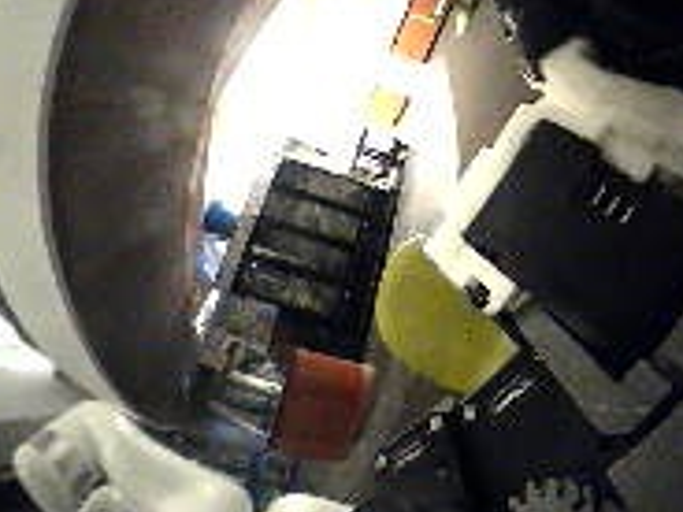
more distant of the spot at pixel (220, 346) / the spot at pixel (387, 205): the spot at pixel (220, 346)
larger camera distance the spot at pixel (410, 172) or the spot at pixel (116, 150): the spot at pixel (410, 172)
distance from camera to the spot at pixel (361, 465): 245 cm
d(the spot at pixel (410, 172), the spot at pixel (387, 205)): 59 cm
